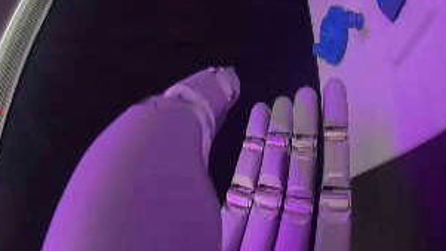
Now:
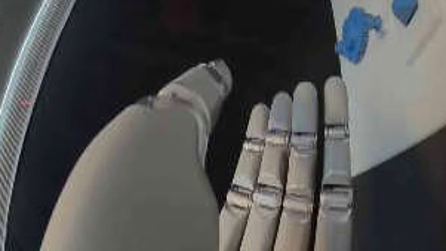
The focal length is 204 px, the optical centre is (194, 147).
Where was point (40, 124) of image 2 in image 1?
[15, 131]
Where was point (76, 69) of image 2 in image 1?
[50, 74]
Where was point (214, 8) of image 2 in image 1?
[190, 11]
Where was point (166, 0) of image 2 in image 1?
[142, 3]
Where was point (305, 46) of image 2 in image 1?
[283, 49]
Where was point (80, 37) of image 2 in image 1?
[55, 42]
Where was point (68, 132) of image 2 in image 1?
[43, 140]
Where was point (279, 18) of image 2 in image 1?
[256, 21]
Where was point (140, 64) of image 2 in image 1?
[114, 69]
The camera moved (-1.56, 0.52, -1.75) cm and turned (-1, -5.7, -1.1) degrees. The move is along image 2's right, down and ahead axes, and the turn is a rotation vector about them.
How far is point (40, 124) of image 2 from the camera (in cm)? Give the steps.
Match in image 1: (15, 131)
Lens distortion: too large to triangulate
Estimated depth ≈ 105.6 cm
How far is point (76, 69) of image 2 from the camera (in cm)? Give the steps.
Match in image 1: (50, 74)
Lens distortion: too large to triangulate
Estimated depth ≈ 105.6 cm
